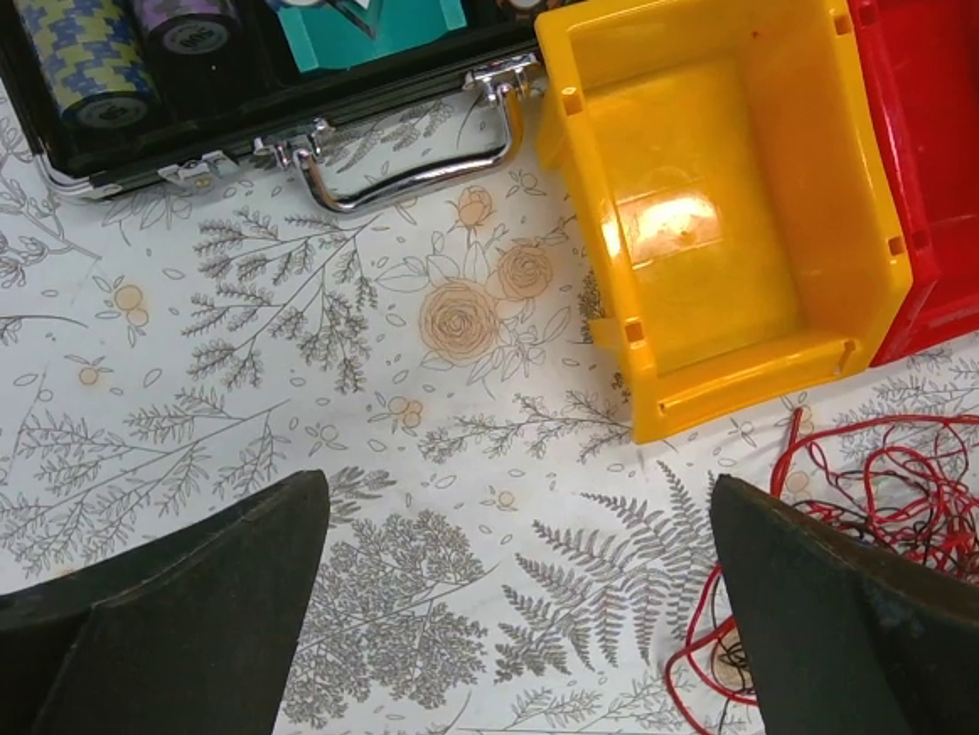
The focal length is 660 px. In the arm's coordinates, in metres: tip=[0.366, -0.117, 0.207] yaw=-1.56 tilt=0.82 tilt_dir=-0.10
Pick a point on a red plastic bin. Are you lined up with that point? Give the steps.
Red plastic bin: pixel (968, 76)
Spot straight below the gripper: (480, 424)
Gap right in the image ≈ 0.249 m
Gap up in the image ≈ 0.178 m
Image right, in the arm's axes = (cos(yaw), sin(yaw)) = (cos(-1.56), sin(-1.56)) = (0.011, -1.000)
Image up, in the arm's axes = (-sin(yaw), cos(yaw)) = (1.000, 0.011)
Move = gap right * image right + gap up * image up = 0.249 * (0.011, -1.000) + 0.178 * (1.000, 0.011) = (0.181, -0.247) m
New position = tip + move = (0.366, -0.117) + (0.181, -0.247) = (0.547, -0.364) m
Length of the move = sqrt(0.181^2 + (-0.247)^2) = 0.306 m
Lined up (within 0.02 m)? 0.306 >= 0.02, so no
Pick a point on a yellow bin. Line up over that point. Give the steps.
Yellow bin: pixel (710, 139)
Spot straight below the gripper: (480, 424)
Gap right in the image ≈ 0.114 m
Gap up in the image ≈ 0.143 m
Image right, in the arm's axes = (cos(yaw), sin(yaw)) = (cos(-1.56), sin(-1.56)) = (0.011, -1.000)
Image up, in the arm's axes = (-sin(yaw), cos(yaw)) = (1.000, 0.011)
Move = gap right * image right + gap up * image up = 0.114 * (0.011, -1.000) + 0.143 * (1.000, 0.011) = (0.144, -0.112) m
New position = tip + move = (0.366, -0.117) + (0.144, -0.112) = (0.510, -0.229) m
Length of the move = sqrt(0.144^2 + (-0.112)^2) = 0.182 m
Lined up already (within 0.02 m)? 0.182 >= 0.02, so no
